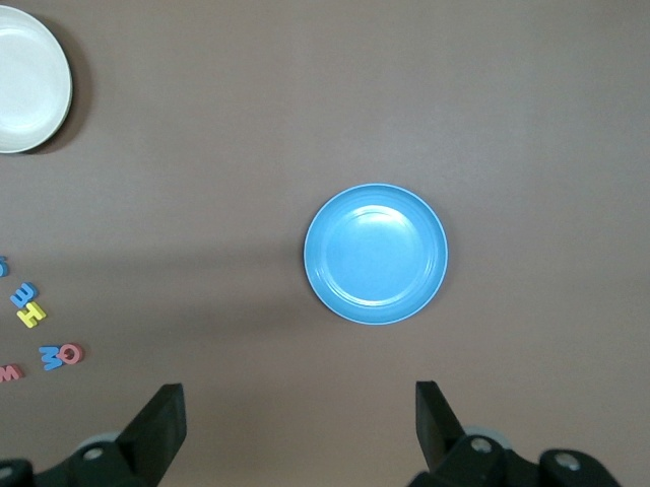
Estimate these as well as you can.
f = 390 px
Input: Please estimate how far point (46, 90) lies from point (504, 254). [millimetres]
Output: ~696 millimeters
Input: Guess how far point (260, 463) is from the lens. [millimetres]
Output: ~613 millimeters
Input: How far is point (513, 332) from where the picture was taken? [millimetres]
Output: ~567 millimeters
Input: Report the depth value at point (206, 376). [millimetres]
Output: ~602 millimeters
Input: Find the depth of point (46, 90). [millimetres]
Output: ~559 millimeters
